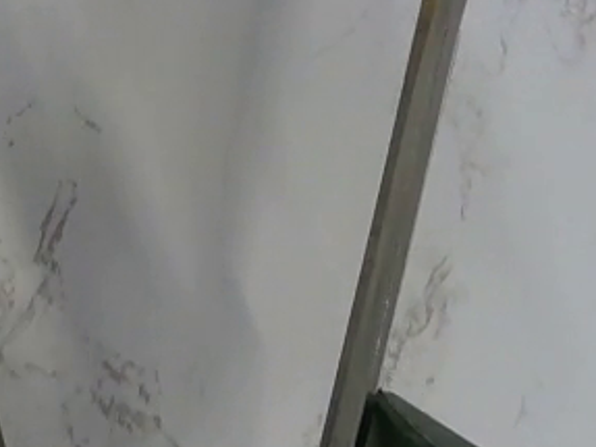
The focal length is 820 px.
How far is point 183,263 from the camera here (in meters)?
0.179

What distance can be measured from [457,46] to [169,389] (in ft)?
0.346

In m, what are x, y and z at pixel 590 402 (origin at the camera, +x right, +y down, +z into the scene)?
(0.076, 0.047, 0.222)

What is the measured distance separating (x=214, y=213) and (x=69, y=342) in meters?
0.043

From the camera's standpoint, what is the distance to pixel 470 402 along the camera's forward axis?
0.208 m

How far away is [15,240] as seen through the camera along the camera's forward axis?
16.4cm

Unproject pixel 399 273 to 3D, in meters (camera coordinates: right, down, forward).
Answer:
(0.024, 0.012, 0.200)

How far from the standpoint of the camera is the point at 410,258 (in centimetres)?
20.1

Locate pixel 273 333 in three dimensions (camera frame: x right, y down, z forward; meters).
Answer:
(-0.006, 0.025, 0.187)

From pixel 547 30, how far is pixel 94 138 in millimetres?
115

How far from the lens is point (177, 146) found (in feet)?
0.586

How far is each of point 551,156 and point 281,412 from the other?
0.093 metres

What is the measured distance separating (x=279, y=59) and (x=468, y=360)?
0.284ft

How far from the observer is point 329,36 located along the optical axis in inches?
7.59

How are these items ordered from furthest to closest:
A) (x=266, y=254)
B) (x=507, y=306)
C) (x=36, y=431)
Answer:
(x=507, y=306)
(x=266, y=254)
(x=36, y=431)

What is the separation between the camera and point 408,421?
13.0 cm

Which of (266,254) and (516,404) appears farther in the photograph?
(516,404)

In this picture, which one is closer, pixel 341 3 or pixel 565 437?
pixel 341 3

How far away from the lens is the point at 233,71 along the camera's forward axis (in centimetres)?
18.4

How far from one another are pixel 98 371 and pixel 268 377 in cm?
4.0

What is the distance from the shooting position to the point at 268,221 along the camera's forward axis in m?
0.187

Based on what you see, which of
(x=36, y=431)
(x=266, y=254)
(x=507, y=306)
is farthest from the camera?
(x=507, y=306)
